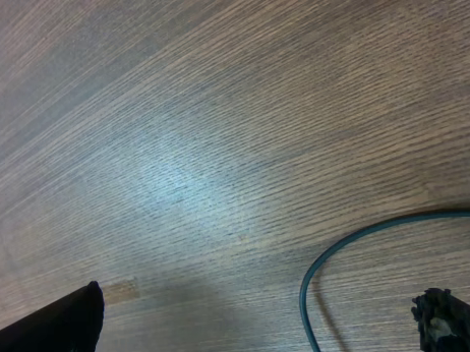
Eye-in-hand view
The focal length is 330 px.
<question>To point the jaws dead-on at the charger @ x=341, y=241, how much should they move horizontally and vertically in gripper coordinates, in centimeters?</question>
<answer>right by 4.4 / down by 3.7</answer>
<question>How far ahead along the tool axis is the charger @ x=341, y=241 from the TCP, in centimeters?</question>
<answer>8.5</answer>
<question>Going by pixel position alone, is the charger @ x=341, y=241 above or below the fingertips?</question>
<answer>above</answer>
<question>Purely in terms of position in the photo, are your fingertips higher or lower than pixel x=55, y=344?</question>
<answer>higher</answer>
